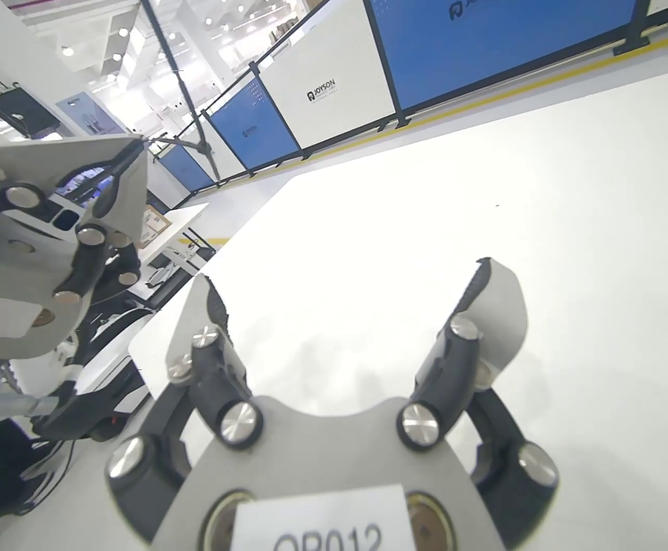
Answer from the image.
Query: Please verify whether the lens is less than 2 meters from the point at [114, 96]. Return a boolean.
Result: False
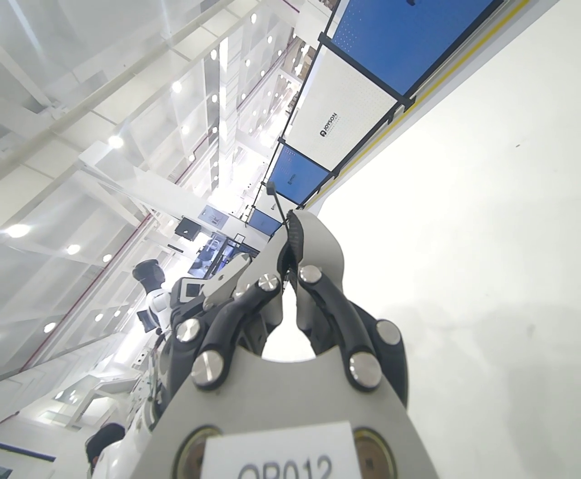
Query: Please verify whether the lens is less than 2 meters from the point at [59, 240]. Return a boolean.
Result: False
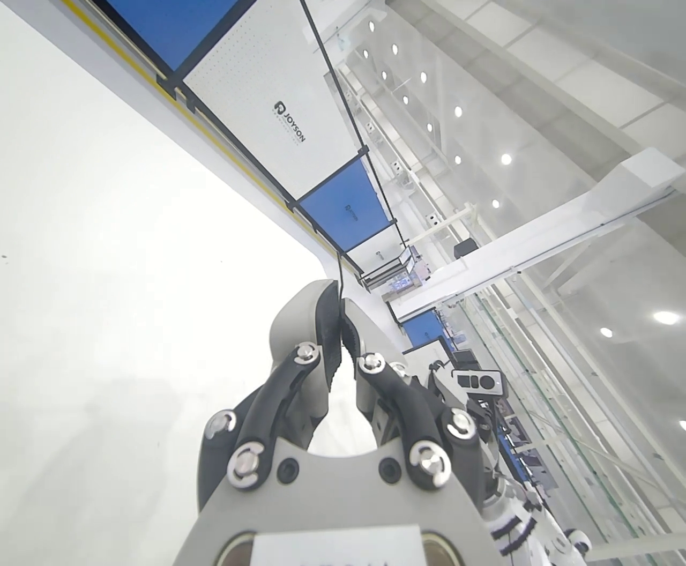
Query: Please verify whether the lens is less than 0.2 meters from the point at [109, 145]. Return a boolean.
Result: False
